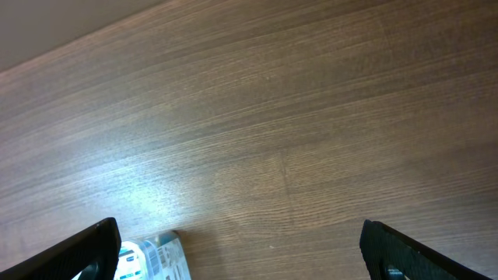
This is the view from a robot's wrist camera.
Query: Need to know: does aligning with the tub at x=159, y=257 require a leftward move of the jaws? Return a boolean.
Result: True
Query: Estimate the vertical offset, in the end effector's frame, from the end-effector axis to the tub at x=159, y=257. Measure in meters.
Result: It's 0.168 m down.
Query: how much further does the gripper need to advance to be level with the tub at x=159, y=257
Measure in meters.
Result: 0.130 m forward.
